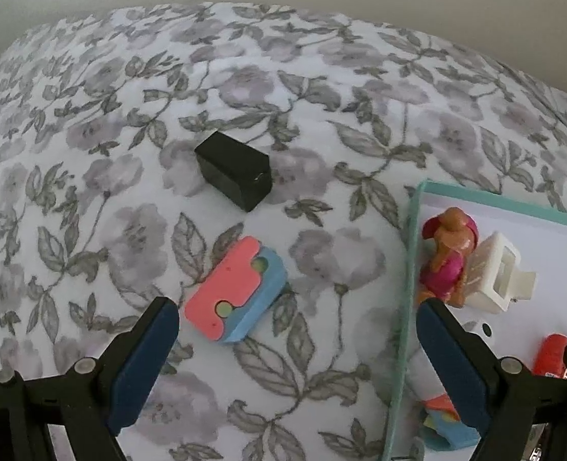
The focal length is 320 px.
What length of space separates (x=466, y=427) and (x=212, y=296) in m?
0.173

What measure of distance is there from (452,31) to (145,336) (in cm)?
49.9

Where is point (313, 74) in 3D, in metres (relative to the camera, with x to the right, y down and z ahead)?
(0.030, -0.160, 0.294)

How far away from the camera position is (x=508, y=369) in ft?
0.204

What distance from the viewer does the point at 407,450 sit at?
0.157m

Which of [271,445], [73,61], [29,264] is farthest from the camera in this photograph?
[73,61]

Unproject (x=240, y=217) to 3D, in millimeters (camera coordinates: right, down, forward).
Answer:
(-32, -10, 232)

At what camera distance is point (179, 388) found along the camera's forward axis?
0.599ft

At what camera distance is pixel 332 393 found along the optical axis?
18.0cm

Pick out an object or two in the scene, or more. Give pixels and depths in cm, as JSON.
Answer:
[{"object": "black charger", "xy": [232, 170], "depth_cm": 20.4}, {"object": "pink-blue block", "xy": [235, 290], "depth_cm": 19.0}]

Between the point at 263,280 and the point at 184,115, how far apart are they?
0.597 feet

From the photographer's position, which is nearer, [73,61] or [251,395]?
[251,395]

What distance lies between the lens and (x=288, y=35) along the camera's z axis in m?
0.329

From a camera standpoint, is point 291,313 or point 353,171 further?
point 353,171

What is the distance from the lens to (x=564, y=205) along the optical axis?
226 millimetres

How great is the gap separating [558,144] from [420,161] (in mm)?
210

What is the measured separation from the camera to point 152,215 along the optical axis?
0.771ft

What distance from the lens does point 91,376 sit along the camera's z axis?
0.214 ft
